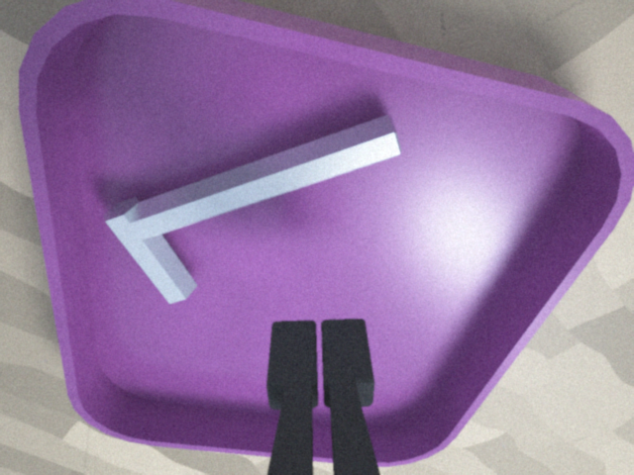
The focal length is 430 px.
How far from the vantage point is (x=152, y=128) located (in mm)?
88

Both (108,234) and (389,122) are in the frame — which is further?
(108,234)

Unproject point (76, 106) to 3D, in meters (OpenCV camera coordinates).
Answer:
(-0.048, -0.026, 0.085)

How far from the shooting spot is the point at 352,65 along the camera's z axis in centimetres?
8.2

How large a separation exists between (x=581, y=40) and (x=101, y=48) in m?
0.092

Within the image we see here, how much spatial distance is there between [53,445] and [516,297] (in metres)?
0.172

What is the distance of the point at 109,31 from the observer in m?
0.077

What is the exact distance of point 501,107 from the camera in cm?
8.7

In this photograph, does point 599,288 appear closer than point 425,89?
No

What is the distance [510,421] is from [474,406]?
47 mm

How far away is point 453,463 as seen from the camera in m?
0.176

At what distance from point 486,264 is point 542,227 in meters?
0.016

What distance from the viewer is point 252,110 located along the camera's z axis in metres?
0.086

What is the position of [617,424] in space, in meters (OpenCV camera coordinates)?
(0.114, 0.071, 0.161)

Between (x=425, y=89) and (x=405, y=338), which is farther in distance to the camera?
(x=405, y=338)

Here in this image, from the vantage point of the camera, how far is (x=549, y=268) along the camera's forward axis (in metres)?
0.102

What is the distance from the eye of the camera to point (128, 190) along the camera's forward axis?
0.316ft

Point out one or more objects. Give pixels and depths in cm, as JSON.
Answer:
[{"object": "tray", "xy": [332, 248], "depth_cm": 10.7}, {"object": "hex key", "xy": [238, 193], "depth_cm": 8.8}]
